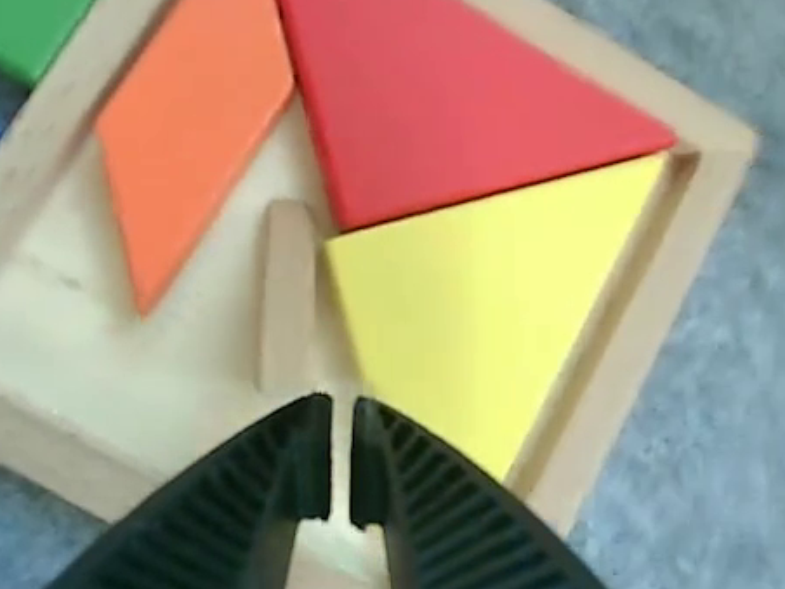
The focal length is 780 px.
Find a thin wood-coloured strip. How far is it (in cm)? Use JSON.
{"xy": [282, 294], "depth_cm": 14.5}
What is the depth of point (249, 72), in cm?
14.0
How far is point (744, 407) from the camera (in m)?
0.16
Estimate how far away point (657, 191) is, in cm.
15.6
